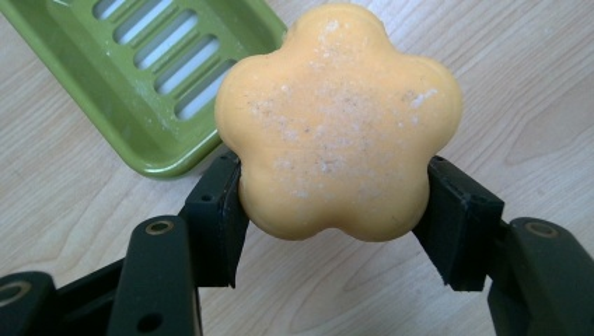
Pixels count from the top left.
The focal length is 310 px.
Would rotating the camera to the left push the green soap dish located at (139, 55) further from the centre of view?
no

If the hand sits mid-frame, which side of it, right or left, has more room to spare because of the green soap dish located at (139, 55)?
right

